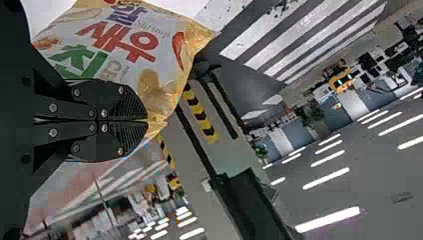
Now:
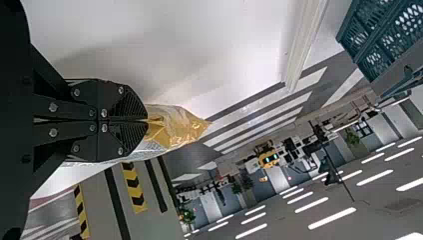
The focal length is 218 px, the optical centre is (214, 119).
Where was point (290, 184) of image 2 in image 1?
[370, 108]
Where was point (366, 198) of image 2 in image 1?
out of view
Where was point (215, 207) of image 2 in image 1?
[286, 142]
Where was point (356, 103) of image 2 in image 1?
out of view
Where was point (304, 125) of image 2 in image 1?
[388, 31]
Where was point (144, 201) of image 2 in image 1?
[214, 131]
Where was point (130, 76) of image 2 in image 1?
out of view
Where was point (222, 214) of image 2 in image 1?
[294, 147]
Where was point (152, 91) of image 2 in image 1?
out of view
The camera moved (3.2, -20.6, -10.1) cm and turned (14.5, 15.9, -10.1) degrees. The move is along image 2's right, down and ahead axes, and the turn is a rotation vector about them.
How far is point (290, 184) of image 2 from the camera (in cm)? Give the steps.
Match in image 1: (370, 108)
Lens distortion: small
Without the rotation = (370, 108) rotated by (-14.5, -15.9, 10.1) degrees = (290, 181)
Shift in y = 181 - 184 = -3 px, too small to triangulate
Depth by eye: about 1257.7 cm
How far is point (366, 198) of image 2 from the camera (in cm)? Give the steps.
Match in image 1: out of view, so can't triangulate
Depth by eye: about 572.2 cm
